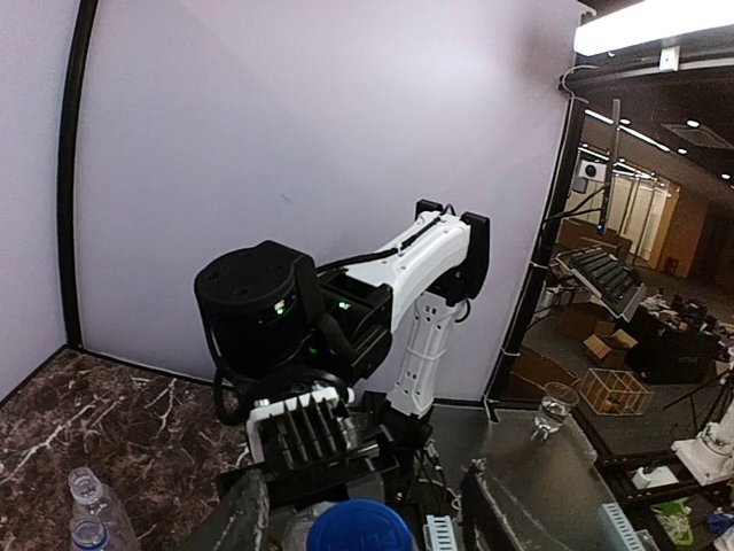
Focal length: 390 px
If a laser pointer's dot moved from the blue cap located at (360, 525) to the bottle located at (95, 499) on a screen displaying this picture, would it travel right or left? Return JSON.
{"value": "left"}
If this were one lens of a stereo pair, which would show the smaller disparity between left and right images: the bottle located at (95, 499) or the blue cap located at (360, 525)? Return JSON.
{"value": "the bottle"}
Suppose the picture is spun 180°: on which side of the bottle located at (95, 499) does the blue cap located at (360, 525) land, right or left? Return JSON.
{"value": "left"}
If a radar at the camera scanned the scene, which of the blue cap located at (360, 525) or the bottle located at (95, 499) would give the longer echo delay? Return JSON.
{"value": "the bottle"}
